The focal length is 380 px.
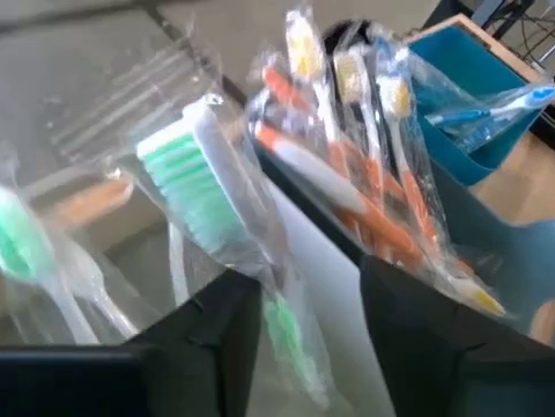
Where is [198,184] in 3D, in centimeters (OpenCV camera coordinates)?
(-2.1, -0.6, 9.9)

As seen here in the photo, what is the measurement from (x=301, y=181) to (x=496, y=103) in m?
0.26

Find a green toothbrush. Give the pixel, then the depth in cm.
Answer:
(209, 190), 9.9 cm

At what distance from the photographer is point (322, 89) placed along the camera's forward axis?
0.658ft

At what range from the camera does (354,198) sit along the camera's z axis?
0.19m

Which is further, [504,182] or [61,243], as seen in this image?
[504,182]

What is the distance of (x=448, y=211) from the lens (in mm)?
272

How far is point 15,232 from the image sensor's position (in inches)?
4.42

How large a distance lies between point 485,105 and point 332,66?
19.8 centimetres

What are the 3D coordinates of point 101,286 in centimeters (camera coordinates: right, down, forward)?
(-6.2, 2.8, 13.2)

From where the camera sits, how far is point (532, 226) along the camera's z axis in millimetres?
249

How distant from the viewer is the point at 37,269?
116mm

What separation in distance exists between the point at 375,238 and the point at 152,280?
118mm

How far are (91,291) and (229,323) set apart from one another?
8.4 centimetres

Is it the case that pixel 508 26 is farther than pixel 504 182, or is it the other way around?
pixel 508 26

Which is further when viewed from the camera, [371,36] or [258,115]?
[371,36]

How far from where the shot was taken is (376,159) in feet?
0.71

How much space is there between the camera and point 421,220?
9.04 inches
